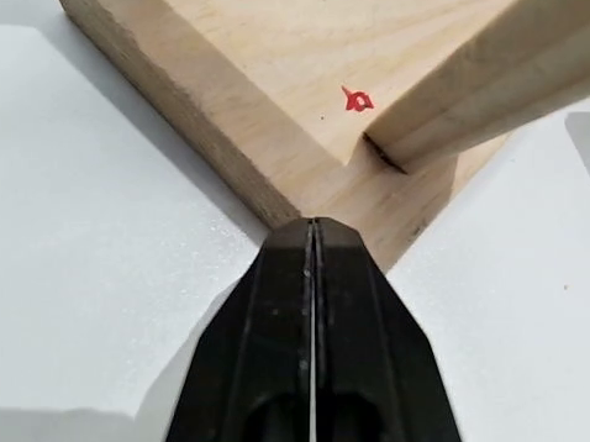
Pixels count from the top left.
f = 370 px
Tell which is farther away: point column 317, row 80 or point column 498, row 45.
=> Point column 317, row 80
Could you estimate how far point column 24, row 164 is from the camera? Report lengths in inches.
=> About 4.9 inches
what is distance of point column 319, row 182 to the camera
Report lengths in inches.
=> About 4.3 inches
How much distance lies between point column 317, row 80 and point column 6, row 264, point to point? Report lengths in inches.
=> About 4.2 inches
